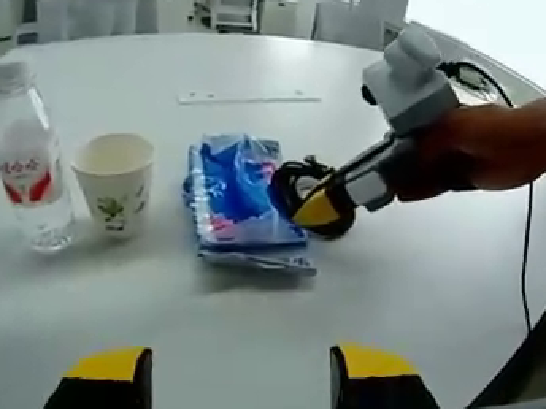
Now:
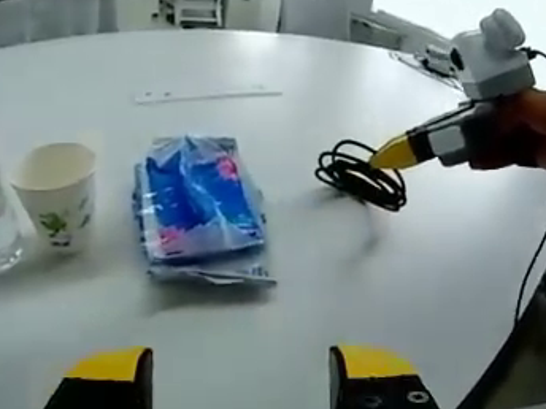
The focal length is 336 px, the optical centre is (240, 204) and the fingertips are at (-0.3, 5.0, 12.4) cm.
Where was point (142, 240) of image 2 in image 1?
[194, 224]
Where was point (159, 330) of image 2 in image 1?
[206, 311]
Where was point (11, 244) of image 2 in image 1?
[64, 227]
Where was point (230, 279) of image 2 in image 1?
[277, 265]
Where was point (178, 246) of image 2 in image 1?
[229, 233]
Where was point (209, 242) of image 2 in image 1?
[259, 233]
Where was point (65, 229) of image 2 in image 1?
[122, 213]
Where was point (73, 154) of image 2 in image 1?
[133, 144]
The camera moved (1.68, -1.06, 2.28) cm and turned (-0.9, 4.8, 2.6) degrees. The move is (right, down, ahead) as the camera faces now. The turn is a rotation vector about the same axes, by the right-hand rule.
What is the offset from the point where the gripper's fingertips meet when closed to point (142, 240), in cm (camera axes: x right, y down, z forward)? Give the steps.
In image 1: (194, 224)
Lens distortion: too large to triangulate
Estimated depth ~ 26.9 cm
Right of the camera ~ -8.2 cm
Down from the camera ~ 3.0 cm
From the fingertips = (right, down, depth) - fingertips = (-8.2, 3.0, 26.9) - (-0.3, 5.0, 12.4) = (-7.9, -2.0, 14.5) cm
Between the fingers? no
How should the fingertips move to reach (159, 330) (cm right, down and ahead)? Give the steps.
In image 1: (206, 311)
Lens distortion: too large to triangulate
Estimated depth ~ 22.8 cm
Right of the camera ~ -6.0 cm
Down from the camera ~ 9.2 cm
From the fingertips = (right, down, depth) - fingertips = (-6.0, 9.2, 22.8) - (-0.3, 5.0, 12.4) = (-5.7, 4.2, 10.4) cm
Between the fingers? no
